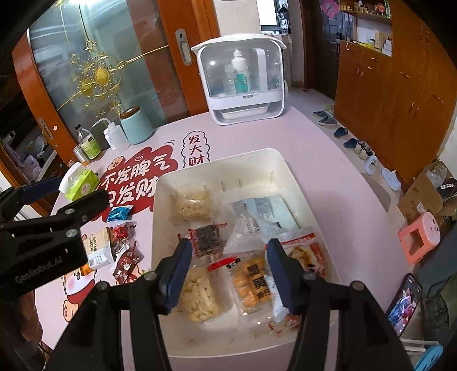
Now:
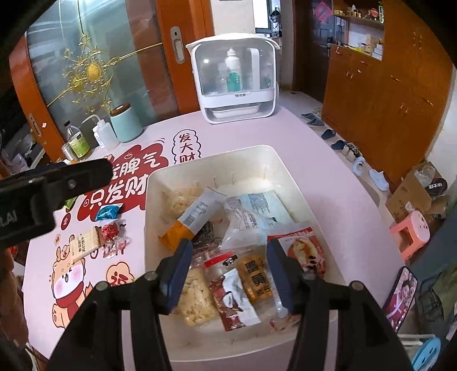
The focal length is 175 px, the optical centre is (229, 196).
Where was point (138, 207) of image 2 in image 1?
[148, 209]
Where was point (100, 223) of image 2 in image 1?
[111, 224]
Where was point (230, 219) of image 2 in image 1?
[234, 223]
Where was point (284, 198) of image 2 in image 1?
[289, 202]
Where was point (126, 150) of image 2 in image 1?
[136, 152]
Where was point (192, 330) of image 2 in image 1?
[196, 326]
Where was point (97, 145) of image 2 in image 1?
[108, 146]
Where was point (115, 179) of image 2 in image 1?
[126, 180]
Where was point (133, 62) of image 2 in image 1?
[141, 64]
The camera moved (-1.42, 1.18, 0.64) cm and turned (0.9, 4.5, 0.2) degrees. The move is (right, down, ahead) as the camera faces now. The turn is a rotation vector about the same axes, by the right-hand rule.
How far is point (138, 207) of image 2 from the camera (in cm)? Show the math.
Same point in image 1: (148, 209)
Lens distortion: too large to triangulate
Depth: about 37.5 cm
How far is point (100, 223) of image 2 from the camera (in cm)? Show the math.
Same point in image 1: (111, 224)
Lens distortion: too large to triangulate
Depth: about 35.4 cm
